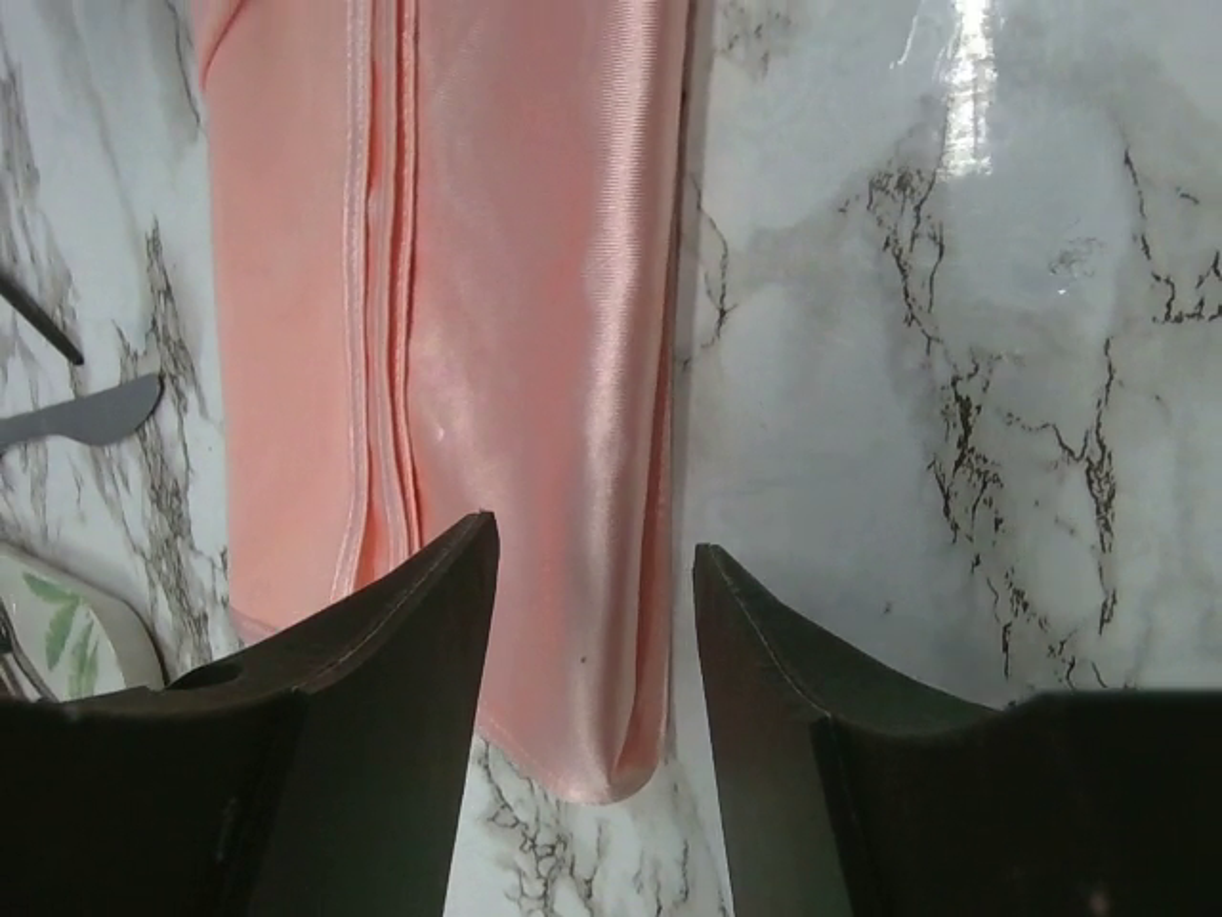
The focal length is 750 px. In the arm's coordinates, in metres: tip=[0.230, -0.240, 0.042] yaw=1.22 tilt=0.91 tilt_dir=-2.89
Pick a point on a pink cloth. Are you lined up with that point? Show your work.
Pink cloth: pixel (443, 172)
Going straight down, the gripper lands at: (631, 543)
Gap right in the image ≈ -0.055 m
Gap up in the image ≈ 0.083 m
Image right, in the arm's axes = (cos(yaw), sin(yaw)) = (cos(1.22), sin(1.22)) = (0.344, 0.939)
Image up, in the arm's axes = (-sin(yaw), cos(yaw)) = (-0.939, 0.344)
Move = gap right · image right + gap up · image up = -0.055 · (0.344, 0.939) + 0.083 · (-0.939, 0.344) = (-0.097, -0.023) m
Goal = tip + move = (0.230, -0.240) + (-0.097, -0.023) = (0.133, -0.263) m
Distance to move = √((-0.097)² + (-0.023)²) = 0.100 m
Lined up (within 0.02 m)? 0.100 ≥ 0.02, so no
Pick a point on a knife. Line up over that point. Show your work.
Knife: pixel (100, 419)
Going straight down, the gripper lands at: (631, 543)
Gap right in the image ≈ -0.284 m
Gap up in the image ≈ 0.010 m
Image right, in the arm's axes = (cos(yaw), sin(yaw)) = (cos(1.22), sin(1.22)) = (0.344, 0.939)
Image up, in the arm's axes = (-sin(yaw), cos(yaw)) = (-0.939, 0.344)
Move = gap right · image right + gap up · image up = -0.284 · (0.344, 0.939) + 0.010 · (-0.939, 0.344) = (-0.107, -0.263) m
Goal = tip + move = (0.230, -0.240) + (-0.107, -0.263) = (0.123, -0.503) m
Distance to move = √((-0.107)² + (-0.263)²) = 0.284 m
Lined up before the move (within 0.02 m)? 0.284 ≥ 0.02, so no
